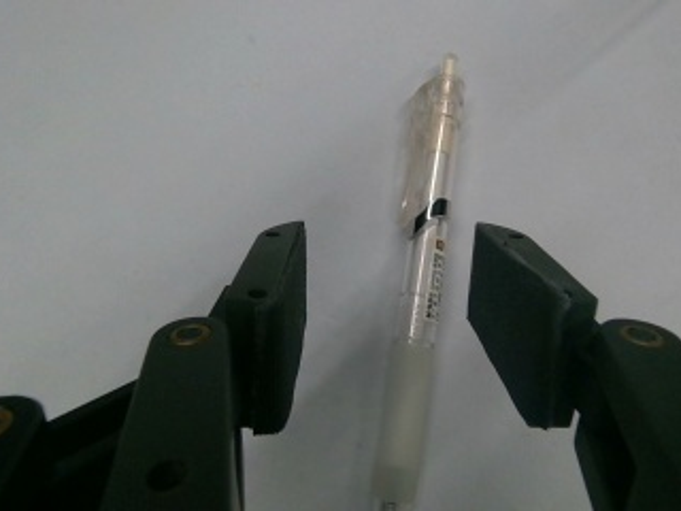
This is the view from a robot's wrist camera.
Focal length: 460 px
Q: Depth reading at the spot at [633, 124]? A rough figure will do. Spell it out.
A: Fifteen centimetres
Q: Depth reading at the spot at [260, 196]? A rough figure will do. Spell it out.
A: Fifteen centimetres
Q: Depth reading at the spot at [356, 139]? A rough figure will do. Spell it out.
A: Fifteen centimetres
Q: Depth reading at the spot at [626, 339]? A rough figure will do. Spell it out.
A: Seven centimetres
